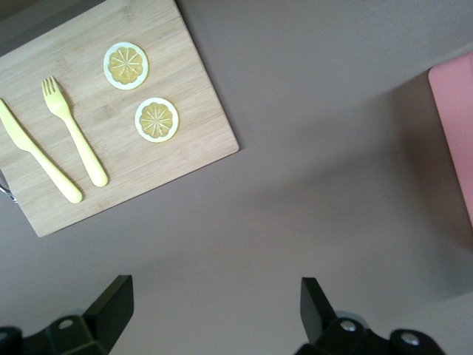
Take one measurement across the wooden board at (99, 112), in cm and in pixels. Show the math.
True size ≈ 24.0 cm
Opposite edges: (60, 25), (136, 195)
Apparent size = √((136 − 60)² + (195 − 25)²) = 186 px
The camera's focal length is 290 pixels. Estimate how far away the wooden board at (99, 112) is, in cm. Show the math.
Distance from the camera = focal length × true size / apparent size = 290 × 24.0 / 186 = 37.4 cm
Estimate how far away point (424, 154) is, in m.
0.396
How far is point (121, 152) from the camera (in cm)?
39.4
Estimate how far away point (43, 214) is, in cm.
41.6
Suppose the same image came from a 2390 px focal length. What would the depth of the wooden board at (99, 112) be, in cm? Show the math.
Distance from the camera = focal length × true size / apparent size = 2390 × 24.0 / 186 = 308.4 cm
